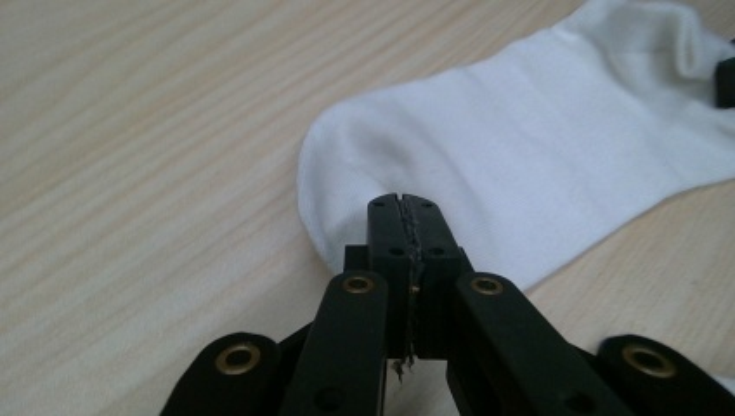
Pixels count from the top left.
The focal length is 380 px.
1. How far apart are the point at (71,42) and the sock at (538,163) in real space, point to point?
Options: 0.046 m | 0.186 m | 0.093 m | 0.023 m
0.186 m
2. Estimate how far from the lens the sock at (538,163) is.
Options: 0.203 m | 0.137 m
0.137 m
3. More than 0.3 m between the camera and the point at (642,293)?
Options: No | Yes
No
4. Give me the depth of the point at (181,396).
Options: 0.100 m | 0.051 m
0.051 m
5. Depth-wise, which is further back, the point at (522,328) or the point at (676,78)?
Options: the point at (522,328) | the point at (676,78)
the point at (676,78)
